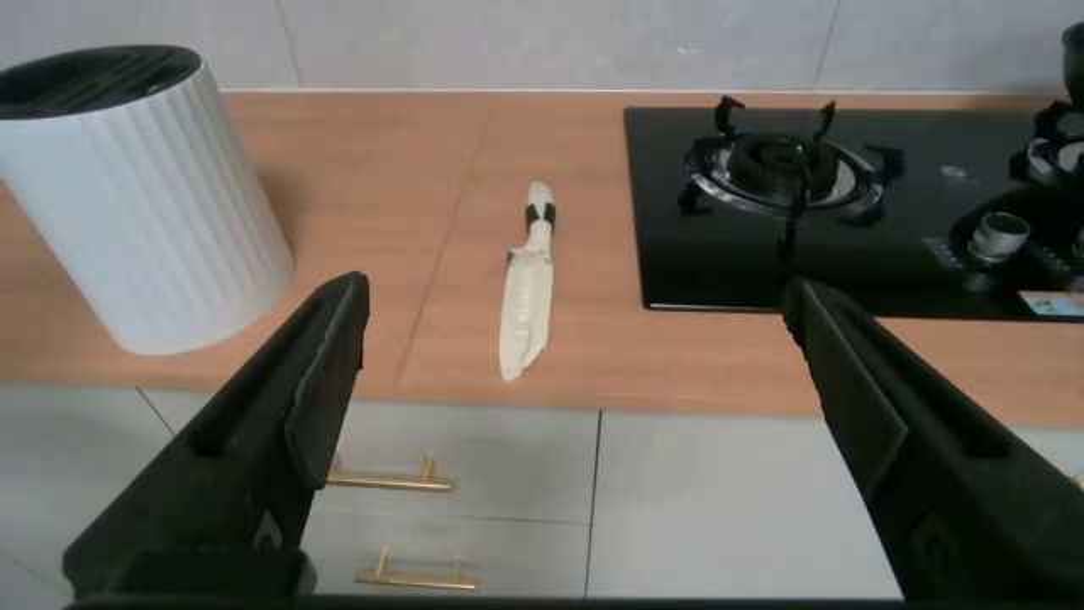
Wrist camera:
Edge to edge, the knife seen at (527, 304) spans 4.3 cm.
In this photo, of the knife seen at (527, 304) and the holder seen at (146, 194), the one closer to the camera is the holder.
